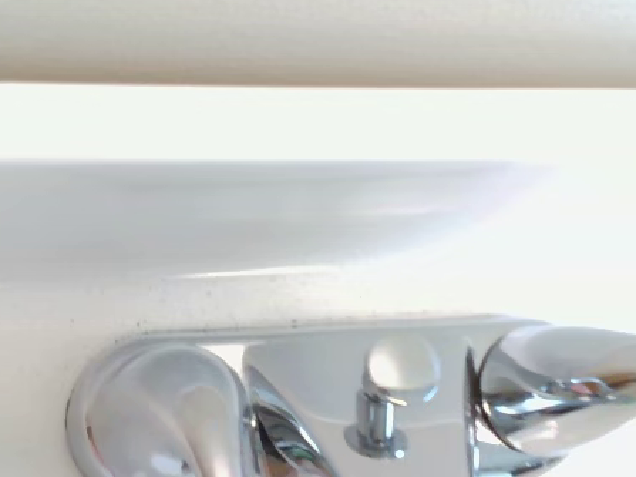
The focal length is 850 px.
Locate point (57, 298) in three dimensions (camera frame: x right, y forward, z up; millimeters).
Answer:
(-74, 241, -17)

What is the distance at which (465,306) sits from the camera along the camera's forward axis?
0.932 ft

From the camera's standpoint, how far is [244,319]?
0.840 ft

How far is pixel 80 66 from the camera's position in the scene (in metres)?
0.243

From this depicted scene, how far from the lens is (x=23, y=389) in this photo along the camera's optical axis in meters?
0.233

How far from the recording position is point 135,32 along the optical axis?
242 mm

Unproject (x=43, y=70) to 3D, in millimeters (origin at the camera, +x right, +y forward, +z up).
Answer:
(-77, 240, 47)

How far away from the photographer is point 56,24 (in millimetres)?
234

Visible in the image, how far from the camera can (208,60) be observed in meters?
0.253

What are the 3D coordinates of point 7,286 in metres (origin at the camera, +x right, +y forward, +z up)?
(-0.087, 0.238, -0.014)

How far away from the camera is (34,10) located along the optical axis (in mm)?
230

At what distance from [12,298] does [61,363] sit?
0.91 inches

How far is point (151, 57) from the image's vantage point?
0.248m
